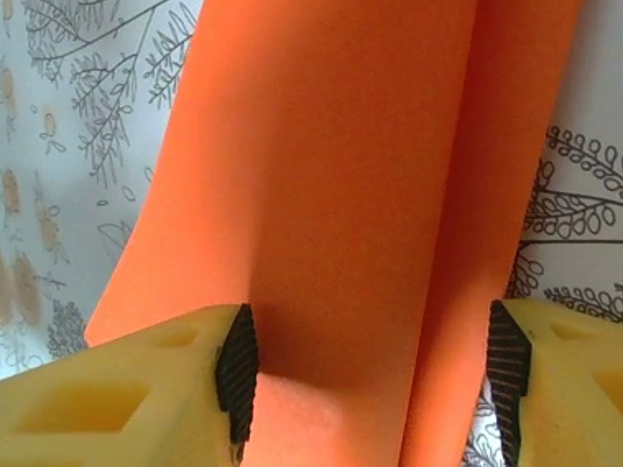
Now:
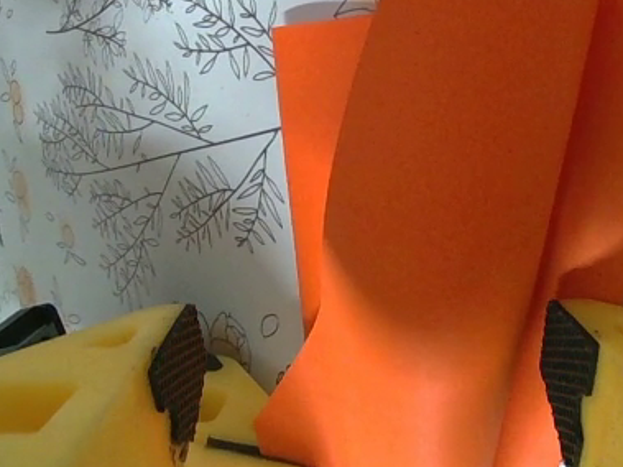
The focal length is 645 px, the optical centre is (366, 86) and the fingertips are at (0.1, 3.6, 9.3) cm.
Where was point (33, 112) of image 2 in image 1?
[21, 3]
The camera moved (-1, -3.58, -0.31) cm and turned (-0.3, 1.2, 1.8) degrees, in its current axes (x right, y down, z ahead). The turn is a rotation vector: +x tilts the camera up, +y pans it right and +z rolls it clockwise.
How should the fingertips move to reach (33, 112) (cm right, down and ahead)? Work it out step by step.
Match in image 1: (21, 3)
Lens distortion: small
With the camera's turn undone = (21, 3) rotated by (0.3, -1.2, -1.8) degrees = (1, 10)
Disparity in y = 10 - 112 = -102 px
Pixels from centre = 10 - 86 = -76 px
Depth = (focal length * move down - pixels from centre * move ahead) / disparity = (645 * (-3.58) - (-76) * (-0.31)) / (-102) = (-2309.1 - 23.56) / (-102) = -2332.66 / (-102) = 22.9 cm
Right of the camera = (x - centre x) * depth / focal length = (33 - 366) * 22.9 / 645 = -11.8 cm
Down from the camera = (y - centre y) * depth / focal length = (112 - 86) * 22.9 / 645 = 0.9 cm
Offset = (right, down, depth) - fingertips = (-11.8, 0.9, 22.9) - (0.1, 3.6, 9.3) = (-11.9, -2.7, 13.6) cm
Between the fingers? no
